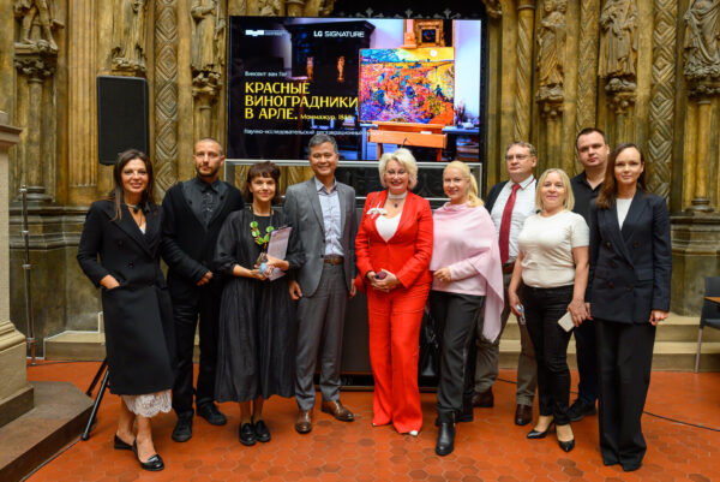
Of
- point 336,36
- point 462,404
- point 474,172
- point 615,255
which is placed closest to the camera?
point 615,255

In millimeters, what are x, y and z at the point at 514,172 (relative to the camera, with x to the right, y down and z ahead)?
(1162, -515, 3898)

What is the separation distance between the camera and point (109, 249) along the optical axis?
308cm

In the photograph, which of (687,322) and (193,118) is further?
(193,118)

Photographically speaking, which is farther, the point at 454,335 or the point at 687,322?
the point at 687,322

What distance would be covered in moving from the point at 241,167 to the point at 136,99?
2.52 metres

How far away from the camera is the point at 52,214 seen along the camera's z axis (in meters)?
5.70

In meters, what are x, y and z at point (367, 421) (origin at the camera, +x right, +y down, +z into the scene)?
(0.06, 1.34, 3.85)

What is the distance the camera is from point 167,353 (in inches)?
124

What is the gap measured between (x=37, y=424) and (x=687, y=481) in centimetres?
402

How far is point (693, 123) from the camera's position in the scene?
6055mm

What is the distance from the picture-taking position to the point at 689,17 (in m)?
5.86

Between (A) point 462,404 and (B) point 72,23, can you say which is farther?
(B) point 72,23

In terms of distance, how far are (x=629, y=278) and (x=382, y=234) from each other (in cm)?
155

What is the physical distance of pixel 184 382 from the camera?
3.54 m

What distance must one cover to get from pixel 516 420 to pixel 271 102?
409cm

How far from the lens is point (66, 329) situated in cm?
574

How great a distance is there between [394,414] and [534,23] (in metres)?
5.56

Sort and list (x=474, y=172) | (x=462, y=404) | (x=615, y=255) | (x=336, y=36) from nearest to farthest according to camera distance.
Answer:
1. (x=615, y=255)
2. (x=462, y=404)
3. (x=474, y=172)
4. (x=336, y=36)

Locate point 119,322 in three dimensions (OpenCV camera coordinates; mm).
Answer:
(-1420, 482, 3055)

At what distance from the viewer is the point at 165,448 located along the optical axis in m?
3.37

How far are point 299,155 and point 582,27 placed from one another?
13.0 ft

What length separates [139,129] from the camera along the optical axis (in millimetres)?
3896
